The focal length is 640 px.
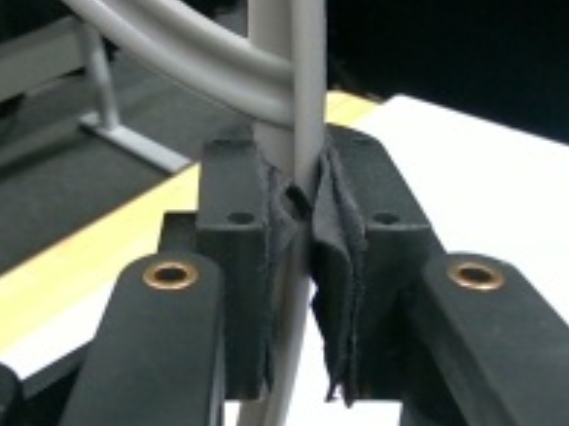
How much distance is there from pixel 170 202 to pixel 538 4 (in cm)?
65.6

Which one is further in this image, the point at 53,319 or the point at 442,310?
the point at 53,319

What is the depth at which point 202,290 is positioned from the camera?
0.073 m

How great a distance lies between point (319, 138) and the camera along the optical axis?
0.337 feet

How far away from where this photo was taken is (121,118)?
2.140 m

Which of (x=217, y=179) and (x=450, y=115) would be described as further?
(x=450, y=115)

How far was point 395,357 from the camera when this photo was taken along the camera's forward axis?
8.8cm

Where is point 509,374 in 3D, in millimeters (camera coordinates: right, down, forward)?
(22, 16, 63)

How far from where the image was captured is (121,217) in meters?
0.569

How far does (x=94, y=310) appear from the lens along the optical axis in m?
0.456

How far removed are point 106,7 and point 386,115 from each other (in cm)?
60.7

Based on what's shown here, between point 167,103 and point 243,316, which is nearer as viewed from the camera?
point 243,316

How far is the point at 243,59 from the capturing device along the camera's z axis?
3.81 inches

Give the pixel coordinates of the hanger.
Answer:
(284, 30)

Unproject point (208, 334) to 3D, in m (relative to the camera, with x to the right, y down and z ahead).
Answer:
(-0.008, 0.013, 0.067)

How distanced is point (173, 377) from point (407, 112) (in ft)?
2.120

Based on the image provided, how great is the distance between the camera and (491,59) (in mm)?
1020

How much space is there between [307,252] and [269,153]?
0.018 meters
